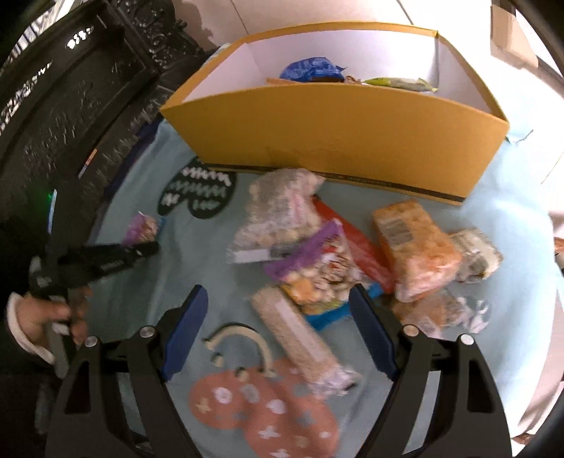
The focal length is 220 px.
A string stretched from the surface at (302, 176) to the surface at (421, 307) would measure 15.0 cm.
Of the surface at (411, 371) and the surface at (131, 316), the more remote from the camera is the surface at (131, 316).
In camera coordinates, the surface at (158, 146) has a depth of 36.3 cm.
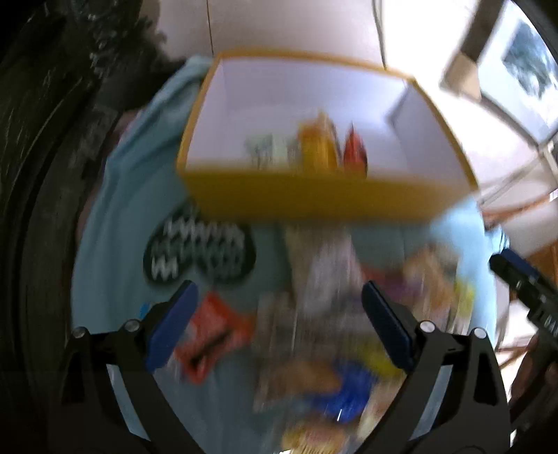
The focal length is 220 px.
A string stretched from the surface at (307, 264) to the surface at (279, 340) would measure 7.6 cm.
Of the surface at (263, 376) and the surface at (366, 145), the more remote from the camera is the surface at (366, 145).
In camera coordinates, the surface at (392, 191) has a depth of 17.6 cm.
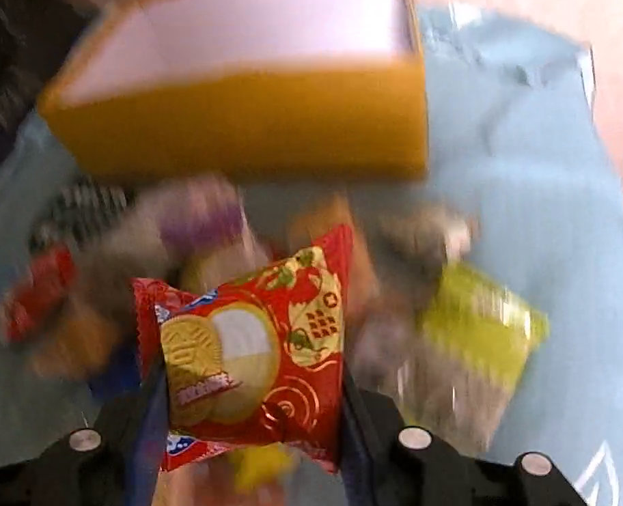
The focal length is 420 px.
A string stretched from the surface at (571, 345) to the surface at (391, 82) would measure 19.5 cm.
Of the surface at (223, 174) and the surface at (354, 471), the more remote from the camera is the surface at (223, 174).
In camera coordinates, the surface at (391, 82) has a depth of 22.0 cm.
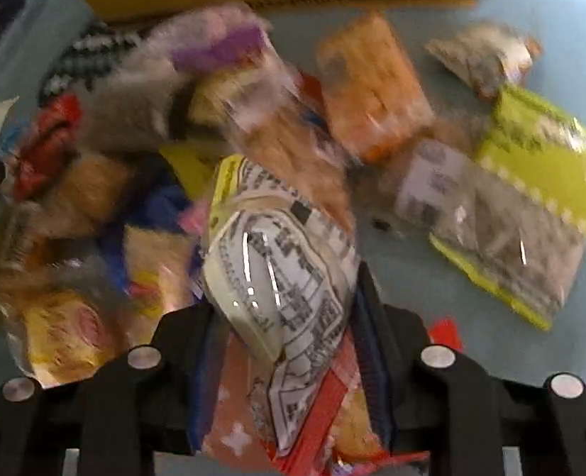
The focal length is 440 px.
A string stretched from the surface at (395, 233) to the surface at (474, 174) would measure 5.1 cm.
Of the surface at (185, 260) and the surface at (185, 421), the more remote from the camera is the surface at (185, 260).
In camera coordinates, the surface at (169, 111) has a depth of 18.9 cm.
